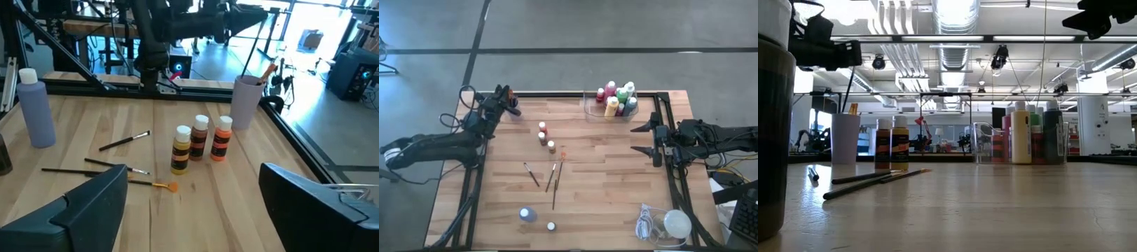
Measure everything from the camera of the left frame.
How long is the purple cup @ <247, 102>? Roughly 5.6 inches.
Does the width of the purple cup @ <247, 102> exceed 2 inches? yes
